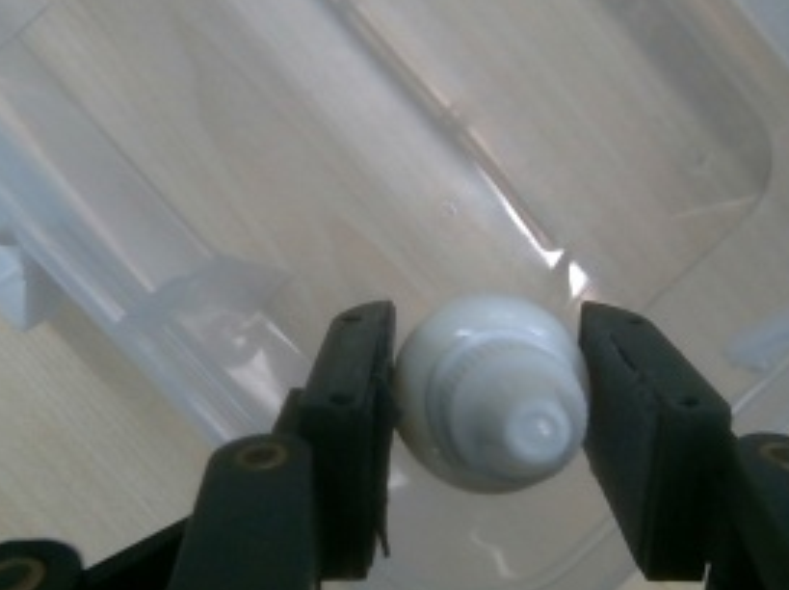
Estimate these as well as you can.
Do you know how wide the small white bottle at pixel (x=489, y=374) is?
1.1 in

How much distance separates the camera from the small white bottle at pixel (x=489, y=374)?
3.3 in

